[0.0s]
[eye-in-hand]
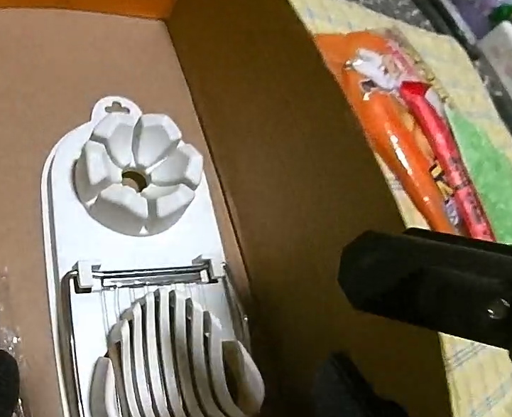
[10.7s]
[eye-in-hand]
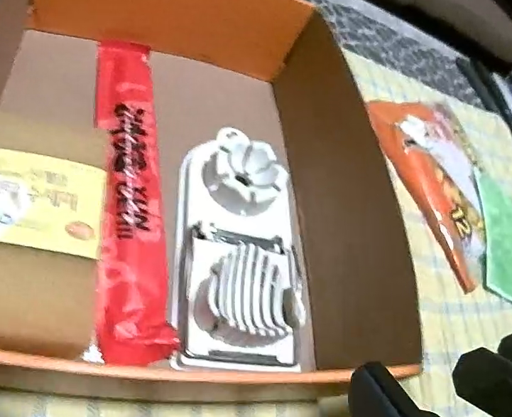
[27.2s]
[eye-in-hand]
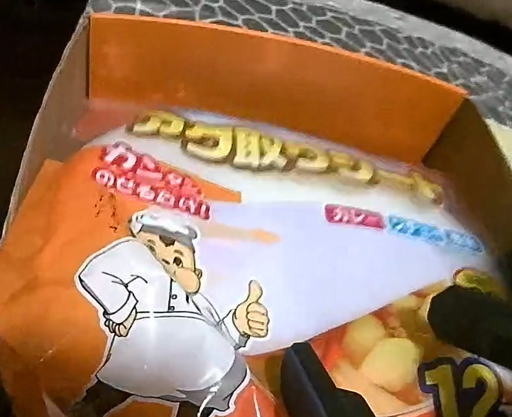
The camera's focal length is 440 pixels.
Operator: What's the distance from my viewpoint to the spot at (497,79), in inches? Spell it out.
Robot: Twenty inches.
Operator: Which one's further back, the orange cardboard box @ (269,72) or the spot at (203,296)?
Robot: The orange cardboard box @ (269,72).
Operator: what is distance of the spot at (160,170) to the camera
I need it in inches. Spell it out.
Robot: Six inches.
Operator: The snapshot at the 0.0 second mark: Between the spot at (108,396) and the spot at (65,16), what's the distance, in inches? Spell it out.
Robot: Nine inches.
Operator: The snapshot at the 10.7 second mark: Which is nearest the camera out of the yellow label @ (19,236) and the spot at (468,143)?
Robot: The yellow label @ (19,236).
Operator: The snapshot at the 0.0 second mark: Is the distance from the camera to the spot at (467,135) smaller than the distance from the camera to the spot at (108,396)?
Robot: No.
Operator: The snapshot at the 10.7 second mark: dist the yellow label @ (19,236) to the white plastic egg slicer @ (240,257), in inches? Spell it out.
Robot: Six inches.
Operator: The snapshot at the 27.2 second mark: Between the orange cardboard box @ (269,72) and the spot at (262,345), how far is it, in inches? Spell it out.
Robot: Six inches.
